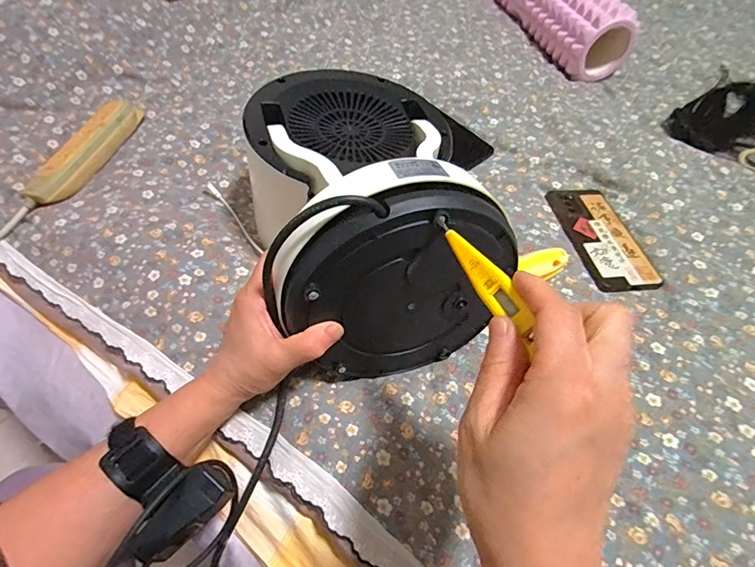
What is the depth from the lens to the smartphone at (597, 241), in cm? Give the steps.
Edge pixels: (565, 190), (635, 290)
Physical size across the view ≈ 14.8 cm
Size in the image = √((635 − 565)² + (290 − 190)²) = 122 px
Focal length ≈ 420 px
Distance from the camera = focal length × physical size / size in the image = 420 × 14.8 / 122 = 51.0 cm
